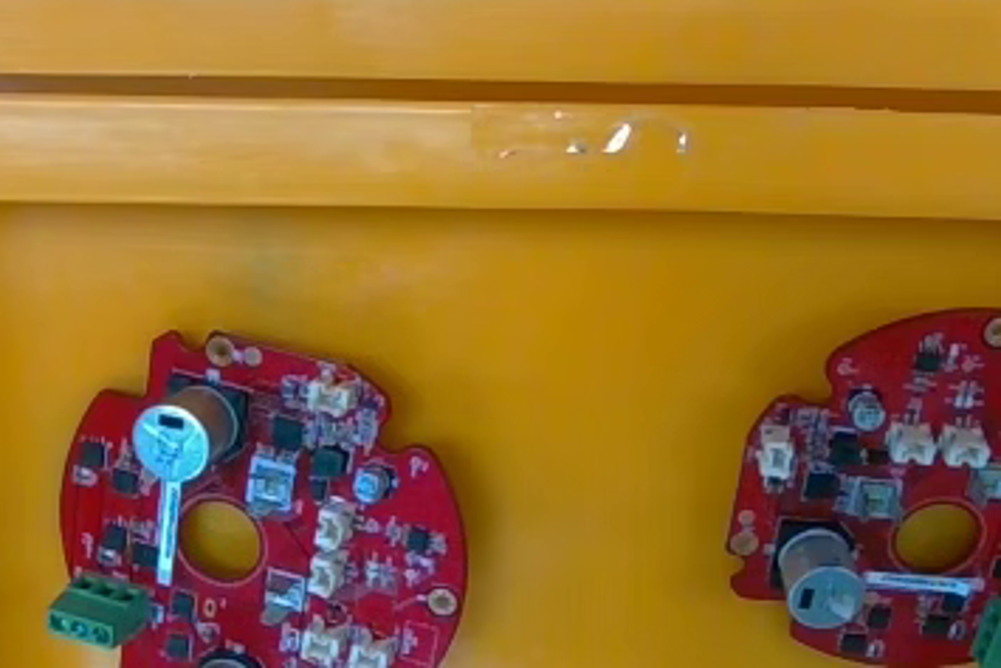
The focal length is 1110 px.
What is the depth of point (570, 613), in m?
0.256
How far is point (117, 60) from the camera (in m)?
0.152
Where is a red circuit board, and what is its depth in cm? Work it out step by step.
Location: (407, 565)
Edges: (69, 457), (458, 615)
Apparent span = √((458 - 69)² + (615 - 457)²) = 420 px
True span ≈ 9.1 cm
Distance from the camera = focal length × true span / apparent span = 1110 × 9.1 / 420 = 24.1 cm
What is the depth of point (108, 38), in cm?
15.1
